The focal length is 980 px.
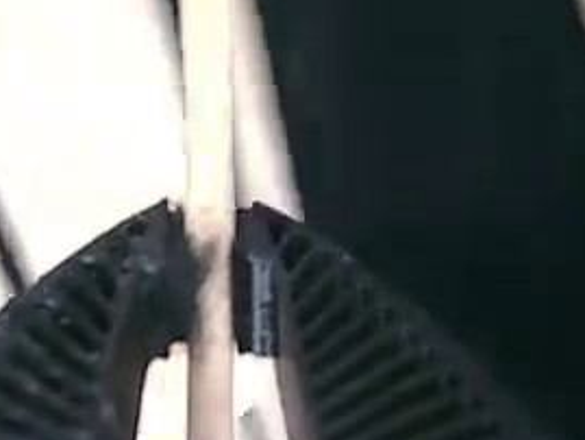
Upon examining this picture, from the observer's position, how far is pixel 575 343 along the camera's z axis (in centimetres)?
22.0

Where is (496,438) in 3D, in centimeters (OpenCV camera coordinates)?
(1.9, 2.0, 9.6)

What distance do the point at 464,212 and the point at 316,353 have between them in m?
0.105

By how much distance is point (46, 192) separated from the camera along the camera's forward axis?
0.188 meters

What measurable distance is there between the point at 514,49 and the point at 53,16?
9.4 centimetres

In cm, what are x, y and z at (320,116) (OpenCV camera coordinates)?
(0.6, -2.1, 19.7)

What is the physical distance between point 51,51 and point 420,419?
0.373ft

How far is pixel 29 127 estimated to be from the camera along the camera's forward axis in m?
0.185

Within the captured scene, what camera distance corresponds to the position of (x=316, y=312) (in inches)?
4.56

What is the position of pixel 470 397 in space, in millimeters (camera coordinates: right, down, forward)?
(18, 17, 101)

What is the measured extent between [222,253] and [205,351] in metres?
0.013

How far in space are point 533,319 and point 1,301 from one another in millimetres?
110

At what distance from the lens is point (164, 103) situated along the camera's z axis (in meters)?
0.189

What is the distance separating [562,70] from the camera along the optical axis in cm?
20.7

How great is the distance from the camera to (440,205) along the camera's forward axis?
207 mm

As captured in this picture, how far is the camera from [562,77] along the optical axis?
0.680ft

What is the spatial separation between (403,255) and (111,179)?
0.204 feet

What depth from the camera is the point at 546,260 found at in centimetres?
21.5
